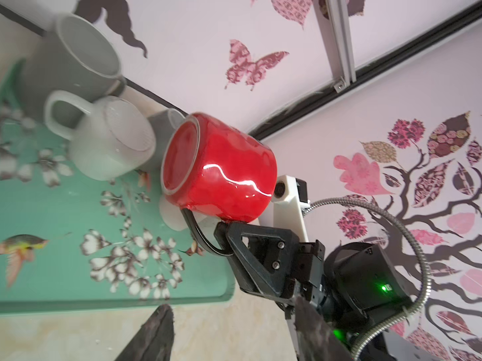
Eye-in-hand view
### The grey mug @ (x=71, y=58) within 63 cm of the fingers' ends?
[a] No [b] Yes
[b]

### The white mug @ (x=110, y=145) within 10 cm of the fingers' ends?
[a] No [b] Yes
[a]

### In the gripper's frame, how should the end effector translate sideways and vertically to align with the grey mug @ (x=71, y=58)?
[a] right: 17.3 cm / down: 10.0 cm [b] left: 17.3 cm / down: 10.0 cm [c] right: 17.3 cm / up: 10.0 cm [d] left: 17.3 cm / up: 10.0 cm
[d]

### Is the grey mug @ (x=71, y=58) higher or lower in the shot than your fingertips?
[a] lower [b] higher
[b]

